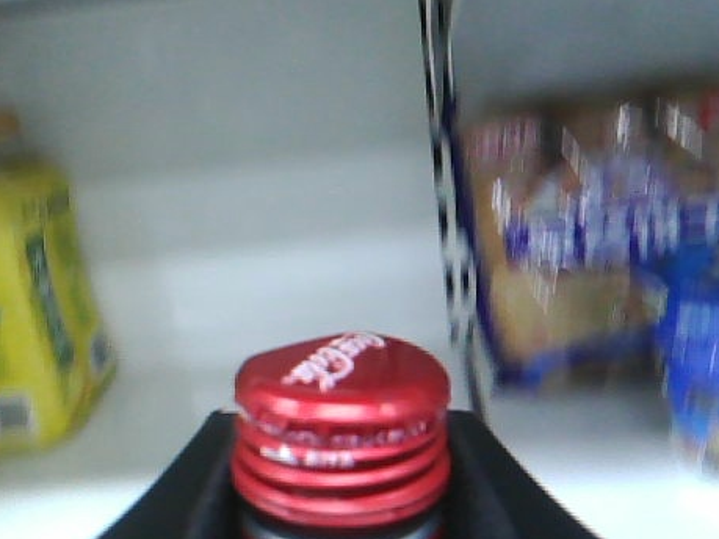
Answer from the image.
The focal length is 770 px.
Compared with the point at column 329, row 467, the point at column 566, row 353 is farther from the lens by 36.9 cm.
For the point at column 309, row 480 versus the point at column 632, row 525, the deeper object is the point at column 632, row 525.
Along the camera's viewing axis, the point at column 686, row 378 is 34.0 cm out.
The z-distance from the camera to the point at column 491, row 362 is 52.2 cm.
